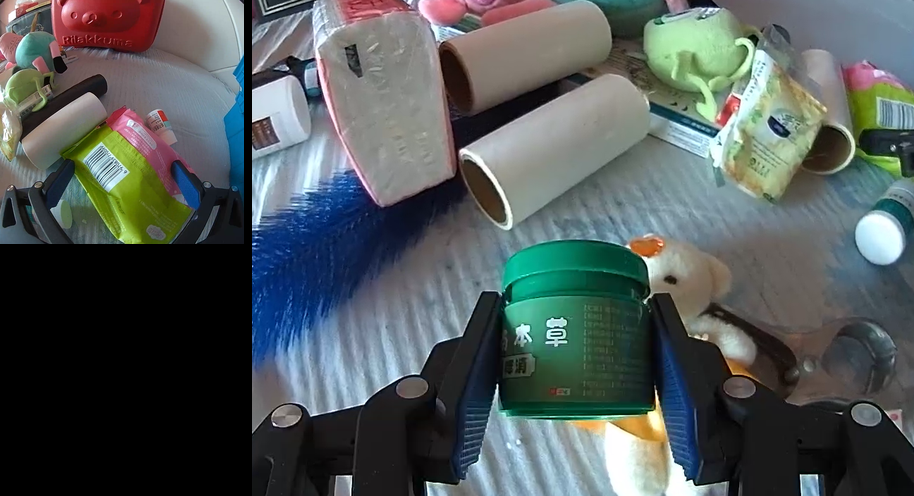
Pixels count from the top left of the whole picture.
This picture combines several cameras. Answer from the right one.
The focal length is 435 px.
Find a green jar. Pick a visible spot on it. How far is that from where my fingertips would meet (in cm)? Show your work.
Where the fingertips would meet: at (578, 304), depth ≈ 13.1 cm
Green jar: at (576, 336), depth ≈ 9.4 cm
Ahead = object depth − fingertip depth = 9.4 − 13.1 = -3.7 cm
Right of the fingertips ≈ -0.1 cm
Down from the fingertips ≈ -0.2 cm
Distance = √(ahead² + right² + down²) = √((-3.7)² + (-0.1)² + (-0.2)²) = 3.7 cm
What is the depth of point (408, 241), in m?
0.218
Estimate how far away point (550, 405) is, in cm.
8.8
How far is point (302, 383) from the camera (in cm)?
16.2
